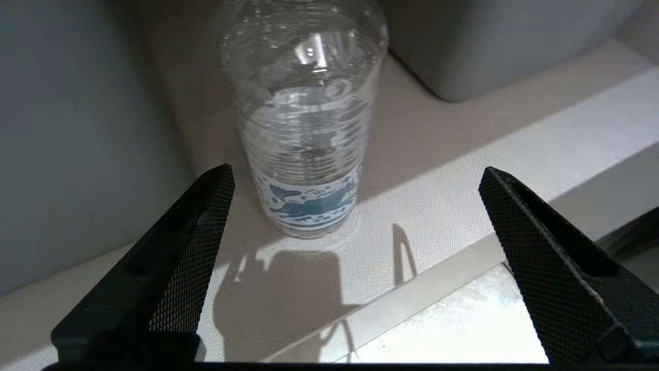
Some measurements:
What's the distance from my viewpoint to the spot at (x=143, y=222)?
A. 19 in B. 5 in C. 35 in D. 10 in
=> D
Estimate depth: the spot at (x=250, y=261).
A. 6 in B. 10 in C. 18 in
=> B
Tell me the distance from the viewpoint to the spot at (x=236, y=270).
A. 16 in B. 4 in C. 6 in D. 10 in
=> D
